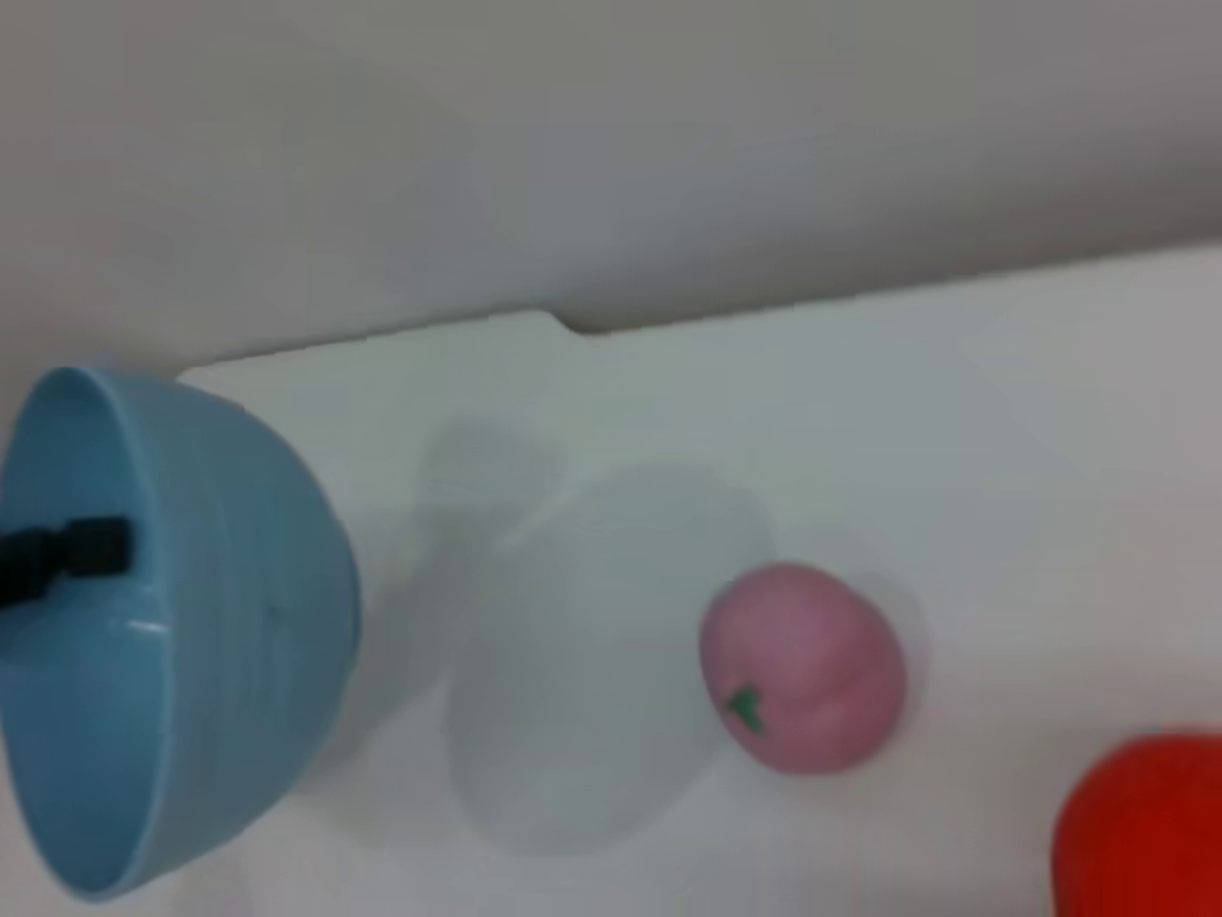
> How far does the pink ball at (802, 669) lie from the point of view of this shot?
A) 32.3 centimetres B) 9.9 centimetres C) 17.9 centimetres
A
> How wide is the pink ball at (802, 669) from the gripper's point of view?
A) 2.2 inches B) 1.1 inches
A
